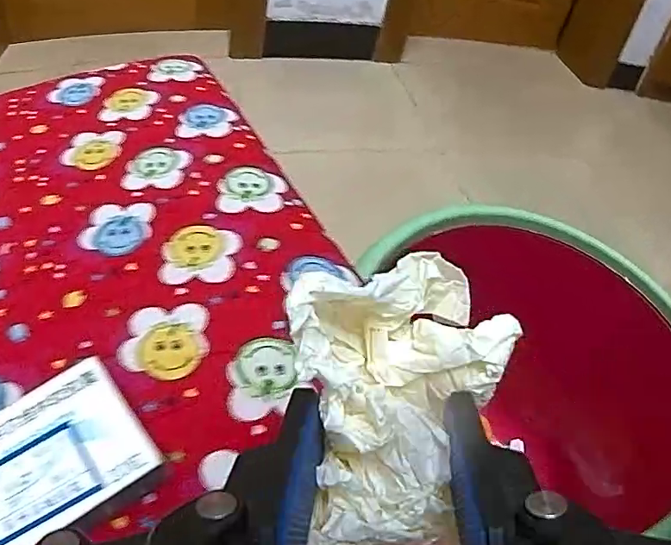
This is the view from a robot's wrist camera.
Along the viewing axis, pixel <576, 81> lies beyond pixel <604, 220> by 0.6m.
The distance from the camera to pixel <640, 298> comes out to 0.3m.
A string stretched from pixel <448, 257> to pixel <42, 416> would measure 0.3m.
